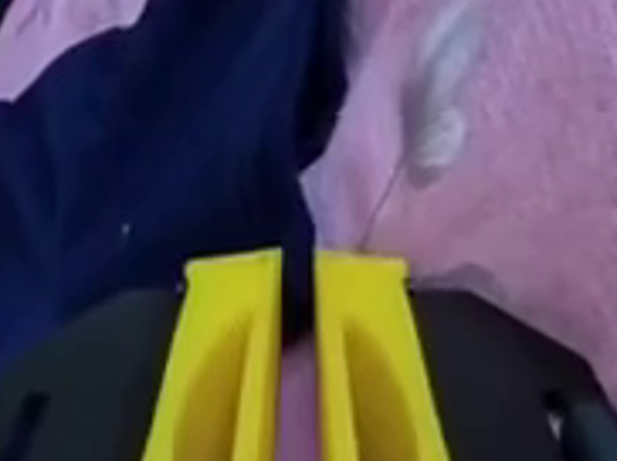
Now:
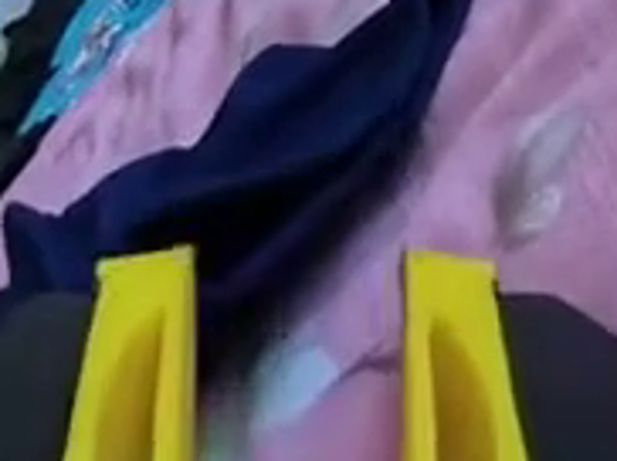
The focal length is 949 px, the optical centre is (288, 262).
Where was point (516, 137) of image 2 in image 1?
[422, 41]
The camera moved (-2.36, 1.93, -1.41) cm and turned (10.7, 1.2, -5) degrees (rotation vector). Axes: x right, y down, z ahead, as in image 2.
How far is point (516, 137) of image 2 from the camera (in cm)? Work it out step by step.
Match in image 1: (422, 41)
Lens distortion: small
Corrected for the turn = (422, 41) rotated by (-10.7, -1.2, 5) degrees = (409, 233)
Shift in x = 409 - 516 = -107 px
Pixels from centre = 409 - 288 = 121 px
Depth = (focal length * move right - pixels from centre * move ahead) / shift = (949 * (-2.36) - 121 * (-1.41)) / (-107) = (-2239.64 - (-170.61)) / (-107) = -2069.03 / (-107) = 19.3 cm
